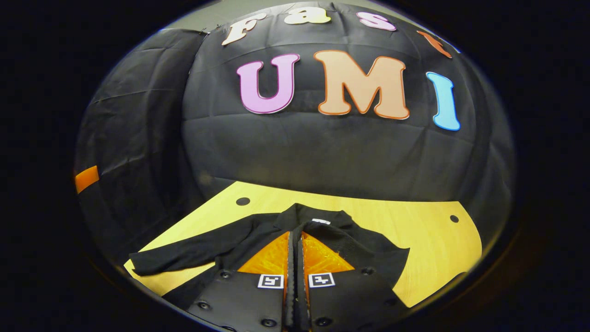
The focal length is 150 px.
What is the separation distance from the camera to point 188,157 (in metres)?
0.783

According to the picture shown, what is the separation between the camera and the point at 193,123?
0.662 m

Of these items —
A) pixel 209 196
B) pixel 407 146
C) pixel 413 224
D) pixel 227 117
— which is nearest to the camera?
pixel 413 224

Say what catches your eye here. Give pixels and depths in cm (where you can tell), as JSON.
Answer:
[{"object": "yellow table", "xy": [428, 240]}, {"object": "black long-sleeved garment", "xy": [258, 230], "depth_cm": 38.6}]

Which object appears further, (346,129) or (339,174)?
(339,174)

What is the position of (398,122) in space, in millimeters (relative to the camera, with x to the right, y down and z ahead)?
(383, -237, 413)

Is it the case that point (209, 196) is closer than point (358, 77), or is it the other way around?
point (358, 77)

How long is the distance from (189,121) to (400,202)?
114.4cm

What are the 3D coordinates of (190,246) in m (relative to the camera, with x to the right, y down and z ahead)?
(-0.261, 0.192, 0.290)

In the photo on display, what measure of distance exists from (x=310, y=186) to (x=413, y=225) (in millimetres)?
445

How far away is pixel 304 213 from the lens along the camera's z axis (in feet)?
1.473

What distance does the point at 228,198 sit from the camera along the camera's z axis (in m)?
0.556

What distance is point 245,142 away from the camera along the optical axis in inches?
25.00

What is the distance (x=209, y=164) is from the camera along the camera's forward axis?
0.750m

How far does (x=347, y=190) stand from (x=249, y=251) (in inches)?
17.99

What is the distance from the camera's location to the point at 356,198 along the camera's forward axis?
0.593 m

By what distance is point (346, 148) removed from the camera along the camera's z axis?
1.726ft

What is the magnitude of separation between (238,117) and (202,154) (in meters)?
0.342
